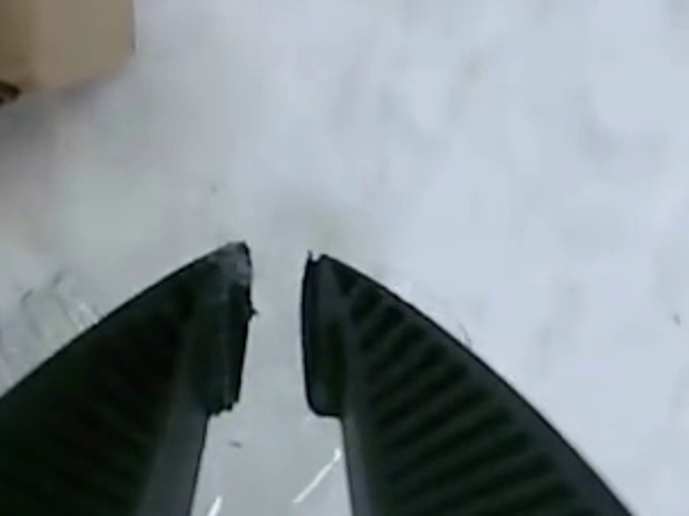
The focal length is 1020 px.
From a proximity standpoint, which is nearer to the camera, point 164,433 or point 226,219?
point 164,433

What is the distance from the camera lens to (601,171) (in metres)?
0.164

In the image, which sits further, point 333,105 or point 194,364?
point 333,105

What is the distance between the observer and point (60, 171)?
0.543ft

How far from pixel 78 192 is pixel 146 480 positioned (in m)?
0.078

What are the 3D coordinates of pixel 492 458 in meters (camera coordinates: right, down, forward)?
(0.014, 0.020, 0.103)

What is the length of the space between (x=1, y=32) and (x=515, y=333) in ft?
0.321

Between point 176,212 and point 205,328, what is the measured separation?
4.7 centimetres

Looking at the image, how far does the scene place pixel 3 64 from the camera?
10.8 cm

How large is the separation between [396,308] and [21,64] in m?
0.053

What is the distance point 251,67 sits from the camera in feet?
0.526

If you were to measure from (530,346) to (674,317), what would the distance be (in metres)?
0.024

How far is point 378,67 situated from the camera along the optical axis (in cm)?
16.0

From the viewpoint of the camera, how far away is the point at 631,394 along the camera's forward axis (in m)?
0.173

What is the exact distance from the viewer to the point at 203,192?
16.6 centimetres

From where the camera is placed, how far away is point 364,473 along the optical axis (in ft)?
0.343

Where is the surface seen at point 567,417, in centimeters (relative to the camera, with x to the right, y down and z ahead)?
(3.7, 2.6, 17.4)

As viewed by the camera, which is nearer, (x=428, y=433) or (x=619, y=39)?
(x=428, y=433)

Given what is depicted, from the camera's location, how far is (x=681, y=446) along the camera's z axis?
17.5 cm

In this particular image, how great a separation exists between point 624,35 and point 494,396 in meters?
0.073

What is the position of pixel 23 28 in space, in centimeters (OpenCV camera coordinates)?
(-3.5, -2.5, 10.9)
